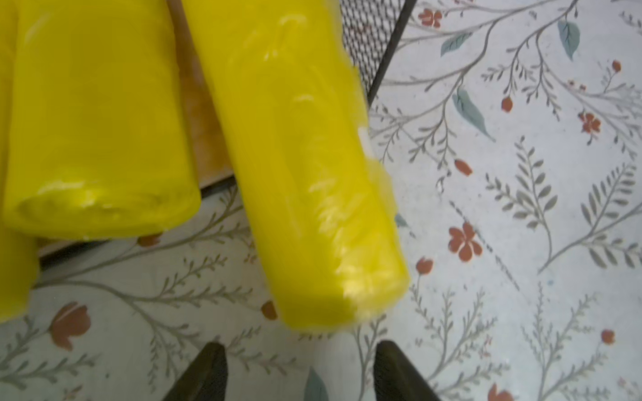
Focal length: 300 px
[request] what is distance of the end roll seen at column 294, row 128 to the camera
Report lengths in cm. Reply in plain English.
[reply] The end roll seen at column 294, row 128 has a depth from the camera of 8.3 centimetres.
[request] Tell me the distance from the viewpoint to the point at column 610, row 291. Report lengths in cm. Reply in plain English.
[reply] Relative to the camera, the point at column 610, row 291 sits at a depth of 13.8 centimetres.
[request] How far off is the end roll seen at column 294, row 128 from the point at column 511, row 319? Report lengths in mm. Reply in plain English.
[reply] The distance from the point at column 511, row 319 to the end roll seen at column 294, row 128 is 117 millimetres.
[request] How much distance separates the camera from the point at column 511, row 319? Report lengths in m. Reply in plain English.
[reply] The distance from the camera to the point at column 511, row 319 is 0.130 metres.
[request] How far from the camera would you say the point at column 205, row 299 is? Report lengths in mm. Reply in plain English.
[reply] The distance from the camera to the point at column 205, row 299 is 118 millimetres.
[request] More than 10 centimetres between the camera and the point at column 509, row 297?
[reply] Yes.
